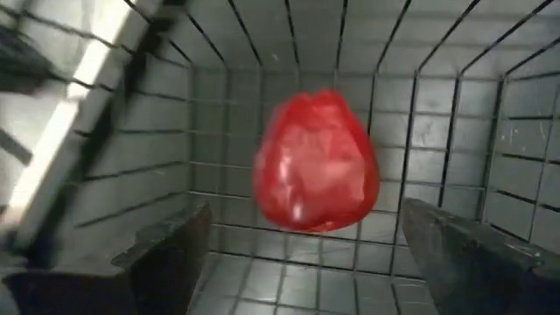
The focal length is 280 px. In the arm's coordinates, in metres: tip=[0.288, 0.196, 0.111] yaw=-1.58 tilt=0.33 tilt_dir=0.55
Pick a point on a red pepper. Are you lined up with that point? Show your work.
Red pepper: pixel (316, 171)
Spot straight below the gripper: (315, 191)
Gap right in the image ~ 0.001 m
Gap up in the image ~ 0.010 m
Image right, in the arm's axes = (cos(yaw), sin(yaw)) = (cos(-1.58), sin(-1.58)) = (-0.009, -1.000)
Image up, in the arm's axes = (-sin(yaw), cos(yaw)) = (1.000, -0.009)
Move = gap right * image right + gap up * image up = 0.001 * (-0.009, -1.000) + 0.010 * (1.000, -0.009) = (0.010, -0.001) m
Goal = tip + move = (0.288, 0.196) + (0.010, -0.001) = (0.298, 0.195) m
Distance to move = sqrt(0.010**2 + (-0.001)**2) = 0.010 m
Lined up (within 0.02 m)? 0.010 < 0.02, so yes
